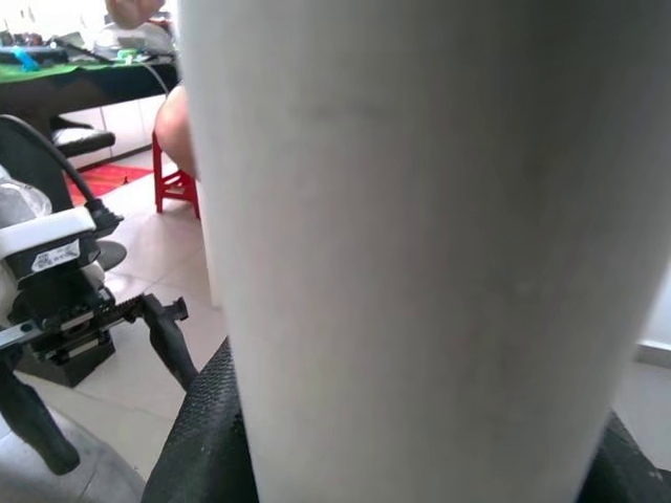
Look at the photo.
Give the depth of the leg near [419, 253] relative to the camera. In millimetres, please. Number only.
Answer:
51
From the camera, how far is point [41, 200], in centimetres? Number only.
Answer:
30
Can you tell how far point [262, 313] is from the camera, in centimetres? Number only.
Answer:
6
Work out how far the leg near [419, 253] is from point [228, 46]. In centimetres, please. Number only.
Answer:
4
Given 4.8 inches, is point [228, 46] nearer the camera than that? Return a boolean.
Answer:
True
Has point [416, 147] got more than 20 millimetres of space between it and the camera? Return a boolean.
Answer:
True
